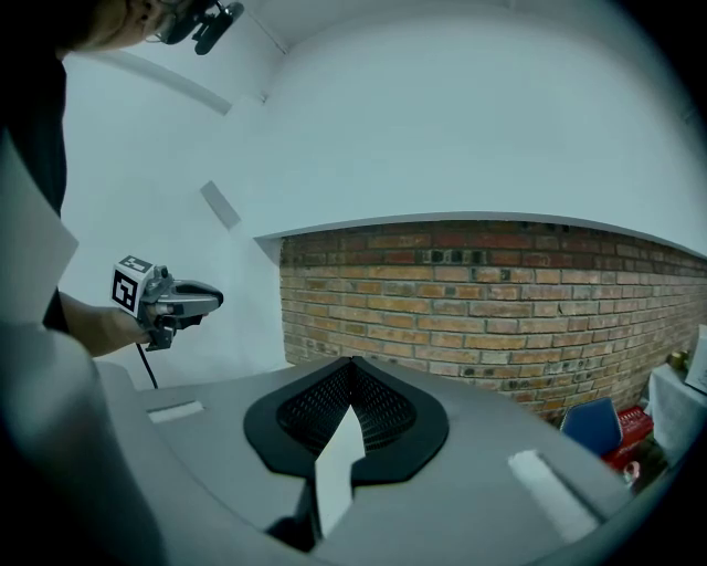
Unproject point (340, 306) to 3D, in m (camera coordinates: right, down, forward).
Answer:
(-0.057, 0.118, 0.698)

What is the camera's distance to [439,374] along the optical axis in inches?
21.39

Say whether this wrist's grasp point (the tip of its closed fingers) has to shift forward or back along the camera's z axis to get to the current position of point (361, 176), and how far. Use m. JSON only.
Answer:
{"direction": "forward", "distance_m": 0.357}

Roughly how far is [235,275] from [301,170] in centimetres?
56.9

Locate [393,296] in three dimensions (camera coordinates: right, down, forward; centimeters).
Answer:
(14.8, 6.6, 60.7)

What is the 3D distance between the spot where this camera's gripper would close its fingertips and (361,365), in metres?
0.014

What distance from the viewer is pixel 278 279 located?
2.744 ft

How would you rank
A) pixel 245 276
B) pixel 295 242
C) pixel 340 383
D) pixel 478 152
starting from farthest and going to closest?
pixel 295 242 → pixel 245 276 → pixel 478 152 → pixel 340 383

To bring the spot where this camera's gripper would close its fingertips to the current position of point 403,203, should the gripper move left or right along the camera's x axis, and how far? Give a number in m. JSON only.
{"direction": "right", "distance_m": 0.144}

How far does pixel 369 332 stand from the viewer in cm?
65.0

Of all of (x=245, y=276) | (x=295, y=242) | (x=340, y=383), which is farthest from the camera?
(x=295, y=242)

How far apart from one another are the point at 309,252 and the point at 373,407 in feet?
2.393

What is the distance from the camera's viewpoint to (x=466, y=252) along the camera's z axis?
19.56 inches

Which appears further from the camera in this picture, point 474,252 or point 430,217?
point 474,252

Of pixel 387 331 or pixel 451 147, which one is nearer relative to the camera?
pixel 451 147

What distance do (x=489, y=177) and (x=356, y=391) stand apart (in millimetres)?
544

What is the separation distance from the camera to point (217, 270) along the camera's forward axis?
0.663m

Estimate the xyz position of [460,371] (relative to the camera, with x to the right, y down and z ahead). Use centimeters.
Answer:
(39.6, 34.7, 51.1)

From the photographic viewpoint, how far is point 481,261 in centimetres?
47.9

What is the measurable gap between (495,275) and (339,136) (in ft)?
2.363

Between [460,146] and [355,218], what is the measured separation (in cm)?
37.5

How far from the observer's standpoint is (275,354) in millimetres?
820

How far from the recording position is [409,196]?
1.368 feet

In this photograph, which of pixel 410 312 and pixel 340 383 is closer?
pixel 340 383

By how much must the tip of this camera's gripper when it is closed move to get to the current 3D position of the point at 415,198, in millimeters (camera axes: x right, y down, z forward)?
(175, -273, 305)

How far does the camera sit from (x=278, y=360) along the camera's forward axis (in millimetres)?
837

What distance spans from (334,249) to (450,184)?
489 mm
